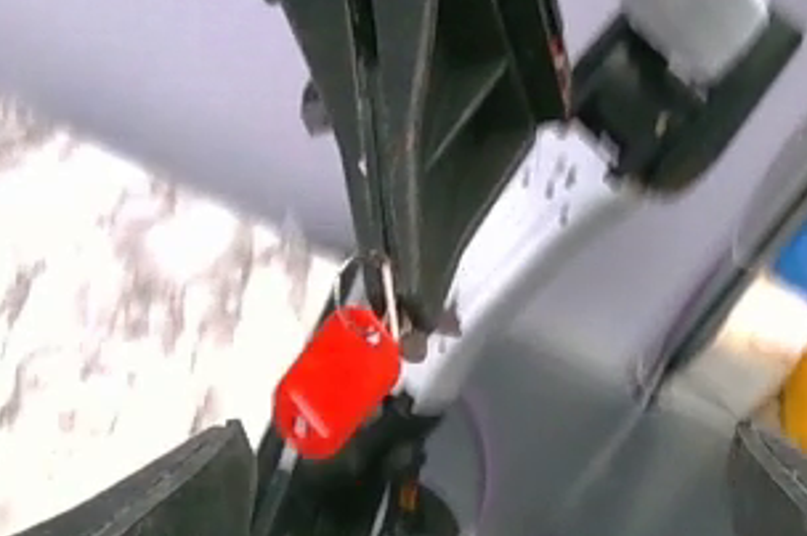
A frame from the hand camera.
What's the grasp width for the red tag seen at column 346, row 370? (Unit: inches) Best guess: 0.8 in.
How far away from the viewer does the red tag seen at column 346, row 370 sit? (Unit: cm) Depth: 23.6 cm.
